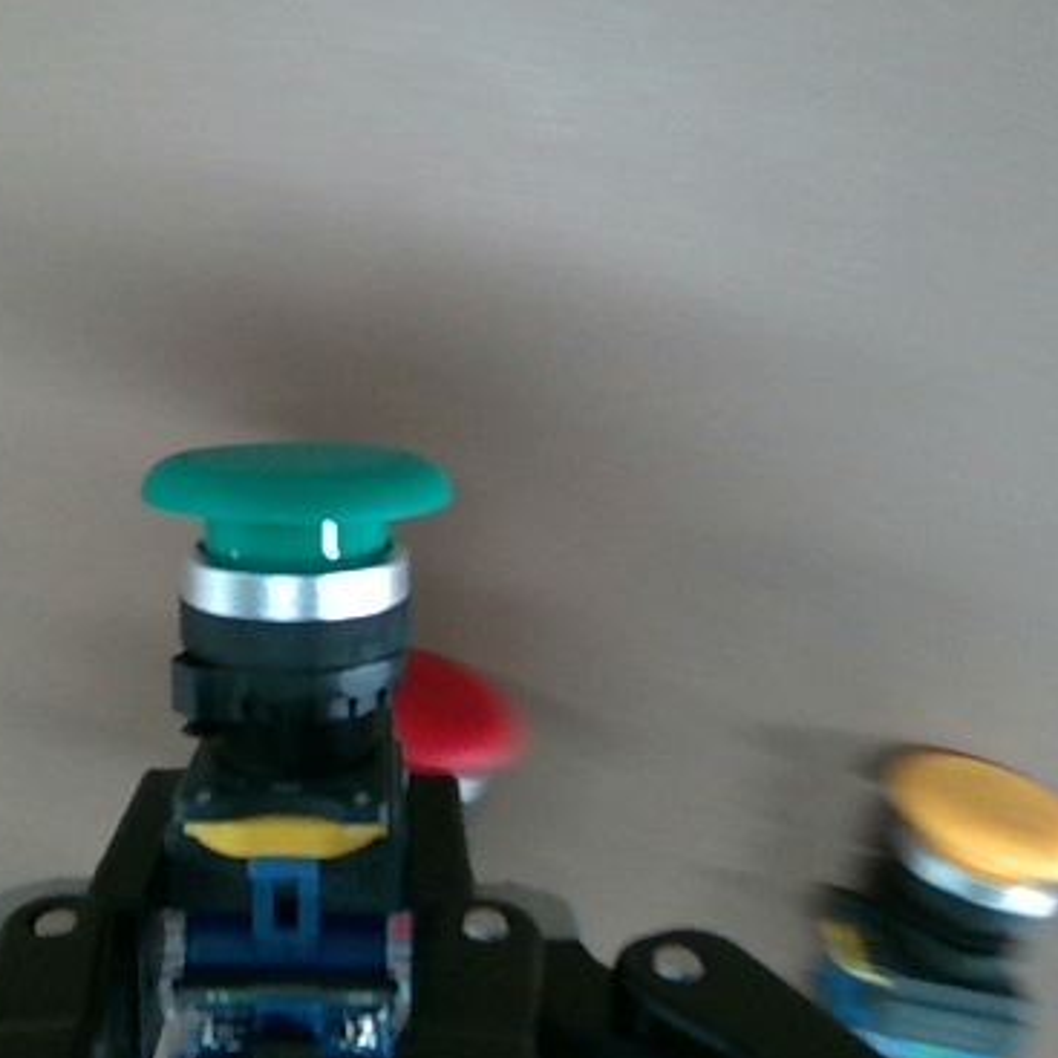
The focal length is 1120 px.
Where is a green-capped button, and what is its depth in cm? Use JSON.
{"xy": [286, 505], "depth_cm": 13.3}
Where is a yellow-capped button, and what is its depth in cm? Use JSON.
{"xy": [978, 814], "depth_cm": 23.5}
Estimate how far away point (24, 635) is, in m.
0.262
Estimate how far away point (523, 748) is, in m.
0.259
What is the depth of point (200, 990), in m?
0.130
